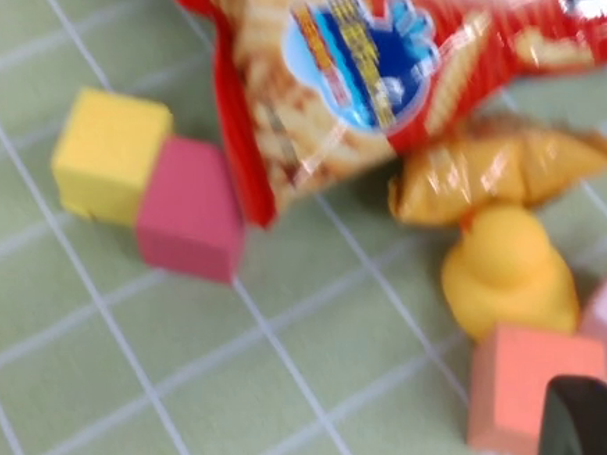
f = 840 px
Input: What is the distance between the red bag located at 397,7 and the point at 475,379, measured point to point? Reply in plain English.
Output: About 14.0 centimetres, straight-line.
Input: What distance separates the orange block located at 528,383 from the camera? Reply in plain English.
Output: Estimated at 28.7 centimetres.
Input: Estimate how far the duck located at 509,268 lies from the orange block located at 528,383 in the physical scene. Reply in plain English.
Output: Looks like 4.3 centimetres.
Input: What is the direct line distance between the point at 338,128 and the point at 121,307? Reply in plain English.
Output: 10.8 centimetres
